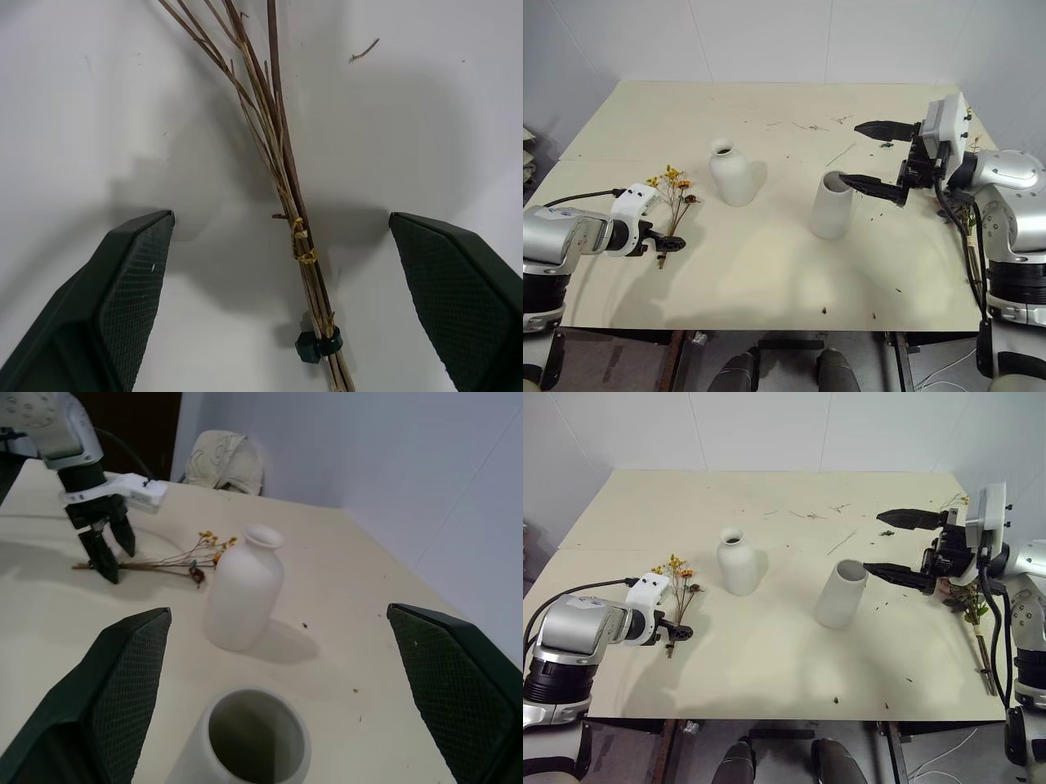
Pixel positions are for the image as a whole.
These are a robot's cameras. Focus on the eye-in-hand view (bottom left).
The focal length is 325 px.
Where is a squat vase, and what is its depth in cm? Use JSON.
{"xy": [243, 590], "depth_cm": 34.1}
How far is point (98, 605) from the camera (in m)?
0.382
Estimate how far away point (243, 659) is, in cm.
38.4
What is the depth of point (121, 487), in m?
0.374
